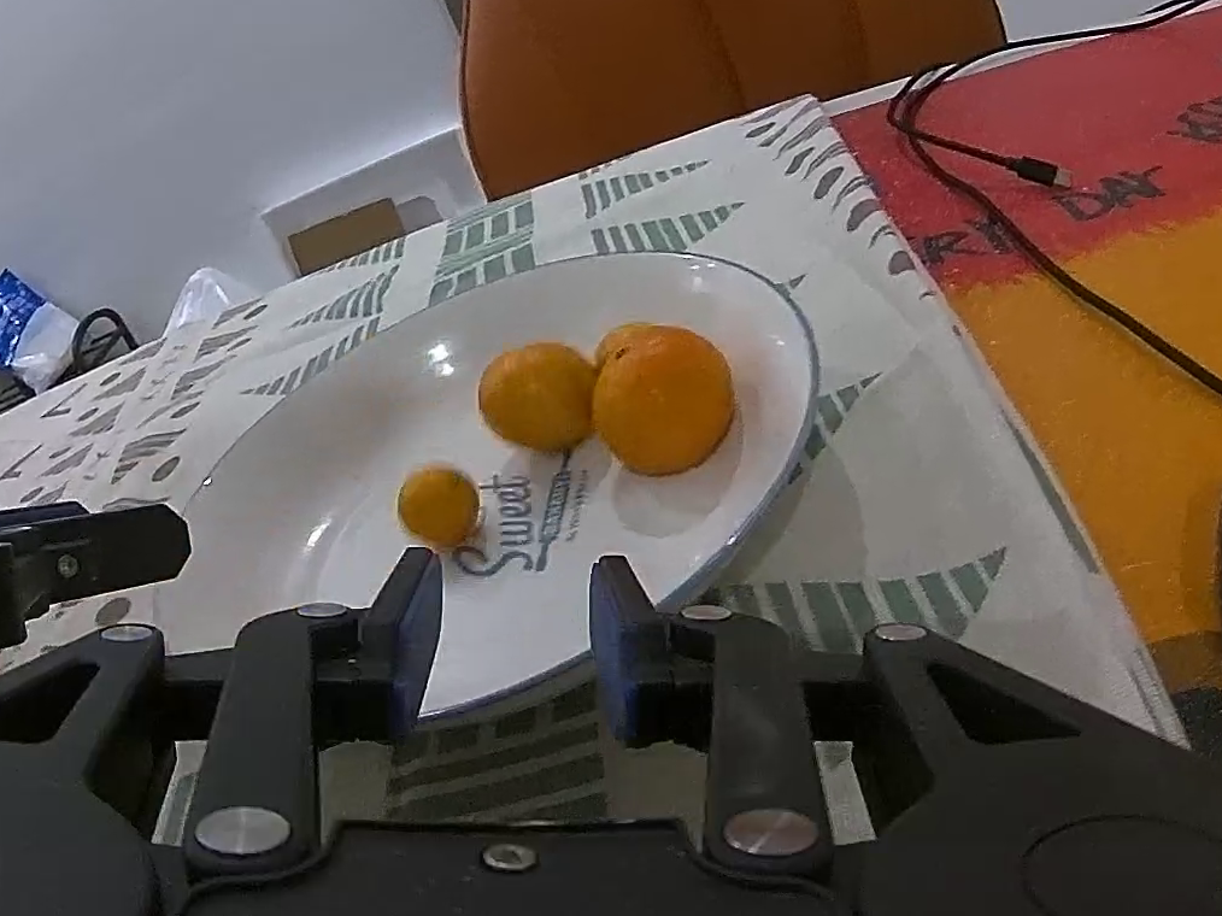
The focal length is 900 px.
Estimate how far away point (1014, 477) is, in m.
0.18
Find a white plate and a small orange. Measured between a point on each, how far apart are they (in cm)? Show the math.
White plate: at (292, 521), depth ≈ 29.9 cm
Small orange: at (661, 406), depth ≈ 24.3 cm
Gap across the image ≈ 12.3 cm
Depth gap = 29.9 - 24.3 = 5.6 cm
Straight-line distance = √(gap across the image² + depth gap²) = √(12.3² + 5.6²) = 13.5 cm
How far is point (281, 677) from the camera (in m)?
0.08
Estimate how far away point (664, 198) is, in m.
0.44
